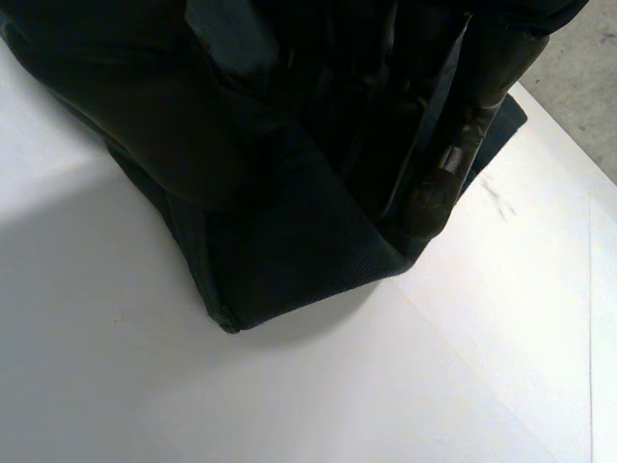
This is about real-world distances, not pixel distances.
The vector from the spot at <458, 271> to the spot at <119, 336> has a length of 17.0 centimeters.
The vector from the spot at <114, 149> to the spot at <490, 271> has a length of 20.7 centimeters.
The vector from the spot at <221, 394> to the spot at <318, 310> has a length of 4.8 centimeters.
As far as I can tell, the spot at <221, 394> is 11.5 centimeters from the camera.
Seen from the camera, the spot at <490, 271> lies at a depth of 22.6 centimeters.
In the comparison between the spot at <318, 310> and the spot at <458, 271>, the closer to the camera is the spot at <318, 310>.
